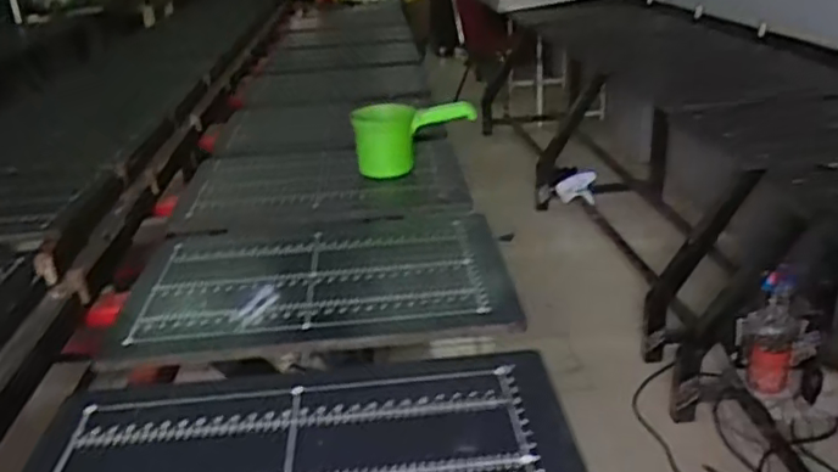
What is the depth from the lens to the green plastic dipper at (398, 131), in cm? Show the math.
Edge pixels: (350, 120), (477, 117)
True size parallel to the image plane ≈ 28.2 cm
Size in pixels = √((477 - 350)² + (120 - 117)²) = 127 px
Focal length ≈ 740 px
Depth = focal length × true size / size in pixels = 740 × 28.2 / 127 = 164.3 cm
